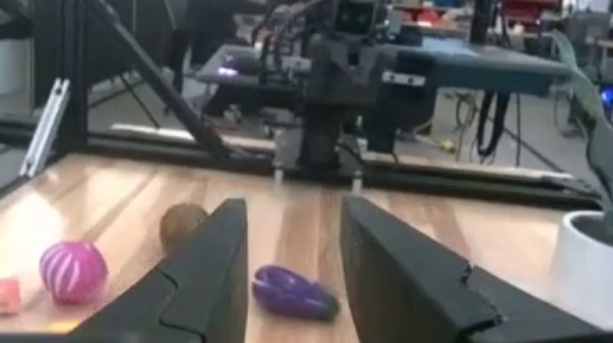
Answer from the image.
[request] In Hebrew reading order, which of the magenta white-striped ball or the purple eggplant would be read last?
[reply] the magenta white-striped ball
[request] If the purple eggplant and the magenta white-striped ball were packed into a tray keeping their left-to-right order from the photo, which end would the purple eggplant go in, right or left?
[reply] right
